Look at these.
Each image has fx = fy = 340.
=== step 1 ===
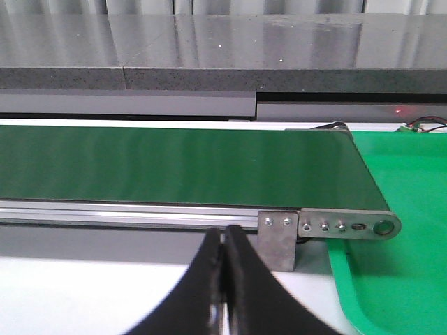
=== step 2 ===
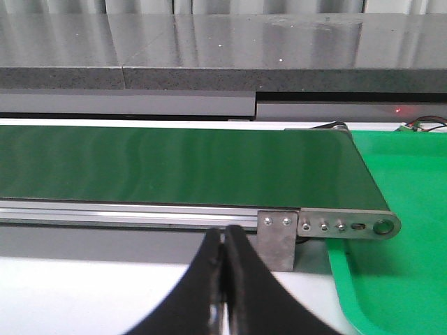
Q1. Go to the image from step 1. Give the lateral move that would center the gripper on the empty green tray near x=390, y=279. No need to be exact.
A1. 14 centimeters to the right, roughly.

